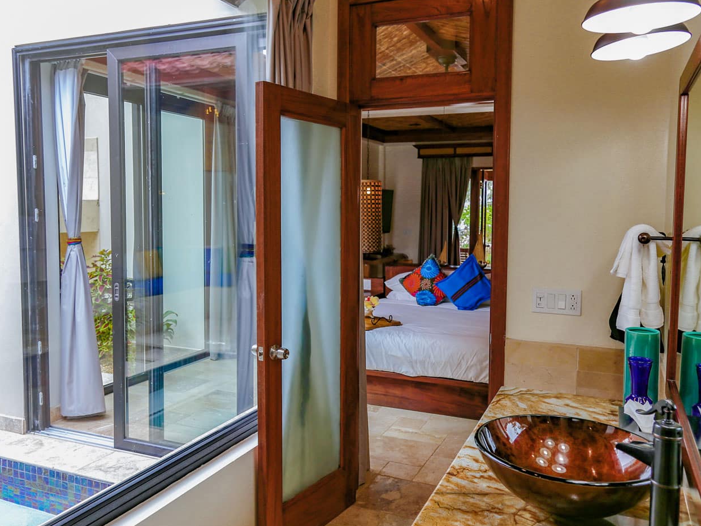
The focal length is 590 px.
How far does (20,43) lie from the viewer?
2378 millimetres

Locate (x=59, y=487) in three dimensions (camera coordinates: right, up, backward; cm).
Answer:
(-120, -92, -244)

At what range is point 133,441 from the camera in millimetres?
3053

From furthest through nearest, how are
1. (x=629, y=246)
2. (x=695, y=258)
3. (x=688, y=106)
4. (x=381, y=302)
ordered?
(x=381, y=302) > (x=629, y=246) > (x=688, y=106) > (x=695, y=258)

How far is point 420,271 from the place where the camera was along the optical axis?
6.59m

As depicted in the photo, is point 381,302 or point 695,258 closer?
point 695,258

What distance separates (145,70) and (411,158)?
21.6 feet

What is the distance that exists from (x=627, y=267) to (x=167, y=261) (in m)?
2.18

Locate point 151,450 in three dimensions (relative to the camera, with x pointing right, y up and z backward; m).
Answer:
(-1.03, -0.97, -3.05)

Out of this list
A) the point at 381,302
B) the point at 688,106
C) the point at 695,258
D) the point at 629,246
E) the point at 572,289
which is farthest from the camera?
the point at 381,302

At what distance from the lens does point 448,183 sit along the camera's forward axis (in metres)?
8.85

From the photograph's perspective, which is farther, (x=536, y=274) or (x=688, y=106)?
(x=536, y=274)

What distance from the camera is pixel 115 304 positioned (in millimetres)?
3083

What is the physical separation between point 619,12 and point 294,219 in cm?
155

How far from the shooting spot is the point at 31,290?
254 cm

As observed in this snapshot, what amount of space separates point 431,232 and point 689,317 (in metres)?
7.61

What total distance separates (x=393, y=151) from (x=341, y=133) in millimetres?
6485

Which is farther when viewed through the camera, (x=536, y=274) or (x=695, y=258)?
(x=536, y=274)

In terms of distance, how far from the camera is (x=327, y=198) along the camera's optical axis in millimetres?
2835

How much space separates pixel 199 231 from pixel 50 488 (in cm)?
134

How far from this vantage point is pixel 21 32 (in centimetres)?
237

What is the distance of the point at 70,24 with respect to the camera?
106 inches

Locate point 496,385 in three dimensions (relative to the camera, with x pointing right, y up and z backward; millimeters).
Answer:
(717, -599, -2902)
